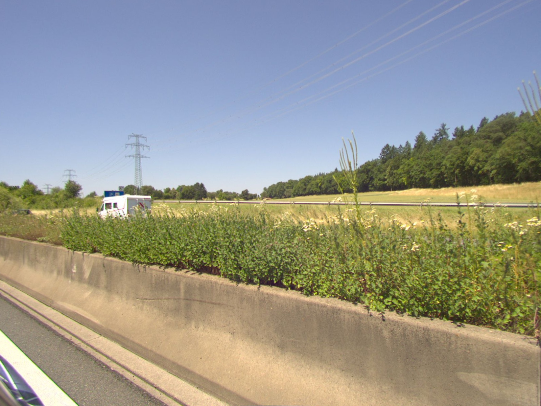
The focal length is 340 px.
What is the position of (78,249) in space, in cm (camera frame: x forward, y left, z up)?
(510, 289, -67)

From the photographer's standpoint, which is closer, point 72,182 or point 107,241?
point 107,241

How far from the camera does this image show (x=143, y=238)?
4130mm

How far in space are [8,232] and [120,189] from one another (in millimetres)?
45080

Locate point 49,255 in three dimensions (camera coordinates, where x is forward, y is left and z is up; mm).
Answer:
(5712, 3717, -864)

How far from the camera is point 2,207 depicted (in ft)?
44.0

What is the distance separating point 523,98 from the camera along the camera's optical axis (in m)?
2.48

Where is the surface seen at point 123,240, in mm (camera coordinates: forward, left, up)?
(4294, 1859, -460)

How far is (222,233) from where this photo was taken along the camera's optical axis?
365cm

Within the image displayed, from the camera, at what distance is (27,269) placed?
6.40 metres

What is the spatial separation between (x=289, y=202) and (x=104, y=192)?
97.5 feet

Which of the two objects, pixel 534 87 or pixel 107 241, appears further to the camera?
pixel 107 241

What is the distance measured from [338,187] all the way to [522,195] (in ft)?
268

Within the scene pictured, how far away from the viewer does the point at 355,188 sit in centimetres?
305

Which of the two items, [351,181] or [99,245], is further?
[99,245]

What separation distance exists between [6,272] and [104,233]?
4.21m

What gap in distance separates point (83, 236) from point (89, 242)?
100 cm

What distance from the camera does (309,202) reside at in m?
31.8

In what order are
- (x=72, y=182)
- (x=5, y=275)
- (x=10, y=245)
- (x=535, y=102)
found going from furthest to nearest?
(x=72, y=182) → (x=10, y=245) → (x=5, y=275) → (x=535, y=102)

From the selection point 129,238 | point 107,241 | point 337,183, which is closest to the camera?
point 337,183

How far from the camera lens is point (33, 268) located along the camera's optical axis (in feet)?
20.4

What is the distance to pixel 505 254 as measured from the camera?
277 centimetres

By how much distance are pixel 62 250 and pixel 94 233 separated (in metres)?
1.05
